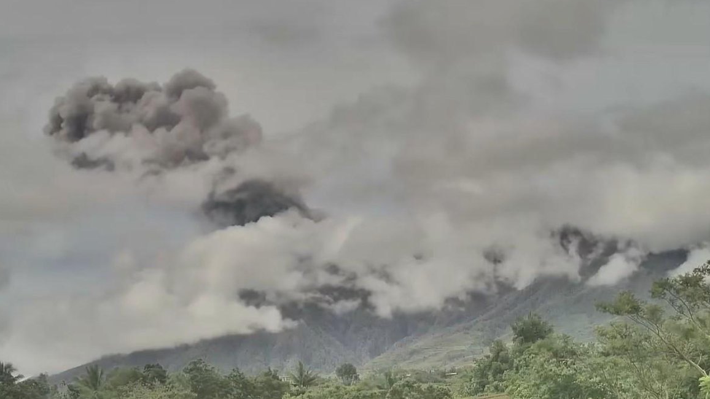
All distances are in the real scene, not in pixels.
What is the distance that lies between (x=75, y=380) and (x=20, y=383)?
28.3 metres

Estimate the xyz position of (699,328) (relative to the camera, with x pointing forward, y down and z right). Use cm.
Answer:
(3748, 690, 1840)

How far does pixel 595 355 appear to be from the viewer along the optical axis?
51.9m

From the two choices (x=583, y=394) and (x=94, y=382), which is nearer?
(x=583, y=394)

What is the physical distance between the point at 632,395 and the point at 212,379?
40.9m

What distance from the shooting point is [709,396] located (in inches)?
924

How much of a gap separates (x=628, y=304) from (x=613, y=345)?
7.97 ft

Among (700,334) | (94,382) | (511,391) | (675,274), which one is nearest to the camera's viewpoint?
(700,334)

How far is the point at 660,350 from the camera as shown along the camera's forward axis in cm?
3787

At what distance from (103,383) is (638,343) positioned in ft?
192

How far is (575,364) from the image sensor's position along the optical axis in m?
51.8

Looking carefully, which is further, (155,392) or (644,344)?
(155,392)

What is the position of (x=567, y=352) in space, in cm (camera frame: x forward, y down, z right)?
(7922, 1727, 2395)

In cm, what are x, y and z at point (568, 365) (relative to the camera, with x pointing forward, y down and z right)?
(5191, 1227, 1578)

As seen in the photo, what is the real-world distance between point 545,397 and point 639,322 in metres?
12.7

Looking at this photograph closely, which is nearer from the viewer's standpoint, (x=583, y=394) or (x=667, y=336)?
(x=667, y=336)

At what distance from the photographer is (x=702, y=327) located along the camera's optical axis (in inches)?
1531

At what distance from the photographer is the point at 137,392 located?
68274mm

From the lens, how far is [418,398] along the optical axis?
55412mm

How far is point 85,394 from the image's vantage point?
189 ft

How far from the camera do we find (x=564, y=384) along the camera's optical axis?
48201mm

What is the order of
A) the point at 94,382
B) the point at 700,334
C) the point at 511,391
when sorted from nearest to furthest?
the point at 700,334 → the point at 511,391 → the point at 94,382

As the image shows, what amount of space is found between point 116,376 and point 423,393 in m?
39.1
